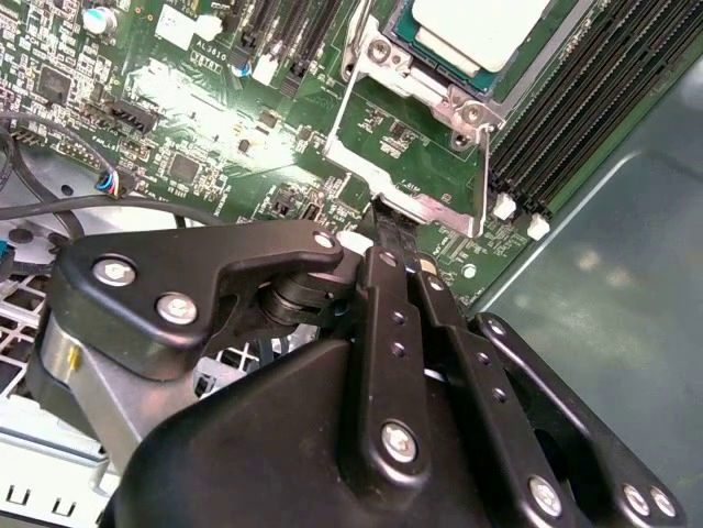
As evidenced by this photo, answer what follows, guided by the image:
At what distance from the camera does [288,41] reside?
6.54 inches

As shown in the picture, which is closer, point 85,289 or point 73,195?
point 85,289

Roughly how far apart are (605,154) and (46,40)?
0.238 m

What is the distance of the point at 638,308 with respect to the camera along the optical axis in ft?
0.506

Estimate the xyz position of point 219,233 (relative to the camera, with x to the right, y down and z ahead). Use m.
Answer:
(-0.029, -0.006, 0.096)

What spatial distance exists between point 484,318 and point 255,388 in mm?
77

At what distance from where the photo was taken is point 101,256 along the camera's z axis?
0.072m

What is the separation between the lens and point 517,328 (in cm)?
20.4

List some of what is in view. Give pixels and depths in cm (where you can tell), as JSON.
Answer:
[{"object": "bare metal case wall", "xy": [615, 276], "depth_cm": 16.8}, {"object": "cpu cover", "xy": [445, 212]}]

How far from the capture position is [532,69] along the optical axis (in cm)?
17.5

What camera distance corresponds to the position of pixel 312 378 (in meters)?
0.076

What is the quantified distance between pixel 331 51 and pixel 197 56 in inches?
2.10

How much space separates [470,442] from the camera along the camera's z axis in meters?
0.077

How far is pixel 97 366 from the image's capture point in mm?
67

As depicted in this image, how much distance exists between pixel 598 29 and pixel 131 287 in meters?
0.189

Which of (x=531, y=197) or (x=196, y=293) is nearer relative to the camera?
(x=196, y=293)

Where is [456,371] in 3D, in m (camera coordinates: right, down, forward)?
(0.022, 0.023, 0.091)

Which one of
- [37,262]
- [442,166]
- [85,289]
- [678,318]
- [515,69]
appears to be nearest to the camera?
[85,289]
